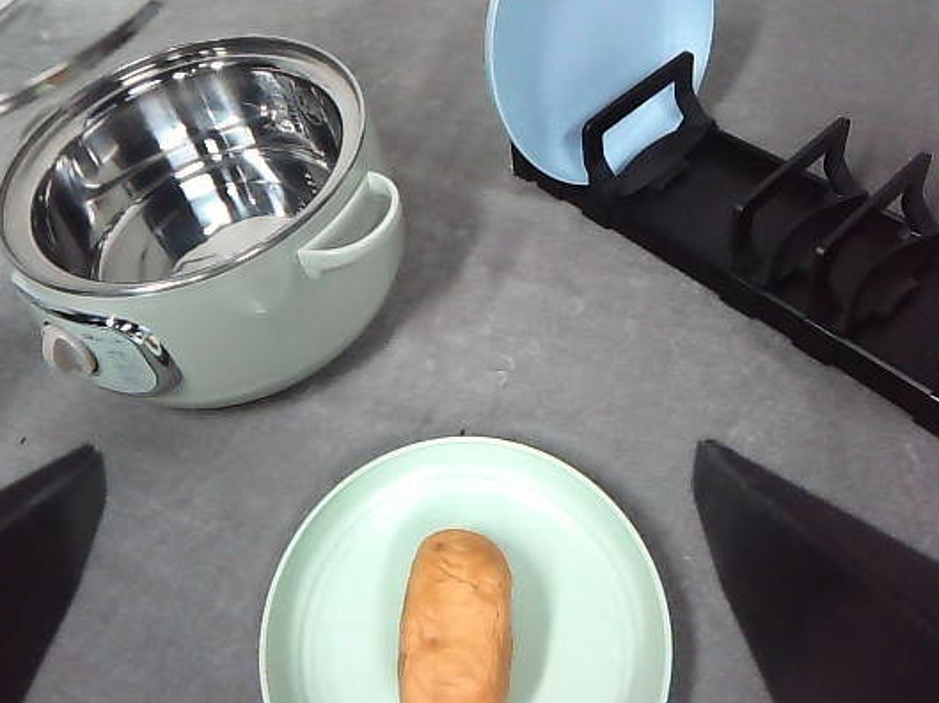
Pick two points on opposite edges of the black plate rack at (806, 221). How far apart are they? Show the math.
Physical size ≈ 12.9 cm
Opposite edges: (727, 303), (841, 119)
Size in the image = √((841 − 727)² + (303 − 119)²) = 216 px
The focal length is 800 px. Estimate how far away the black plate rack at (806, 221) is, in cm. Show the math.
Depth = focal length × physical size ÷ size in the image = 800 × 12.9 ÷ 216 = 47.8 cm
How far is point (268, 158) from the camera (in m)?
0.591
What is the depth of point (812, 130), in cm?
59.4
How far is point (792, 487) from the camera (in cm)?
10.3
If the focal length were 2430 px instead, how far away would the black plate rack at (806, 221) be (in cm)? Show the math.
Depth = focal length × physical size ÷ size in the image = 2430 × 12.9 ÷ 216 = 145.1 cm
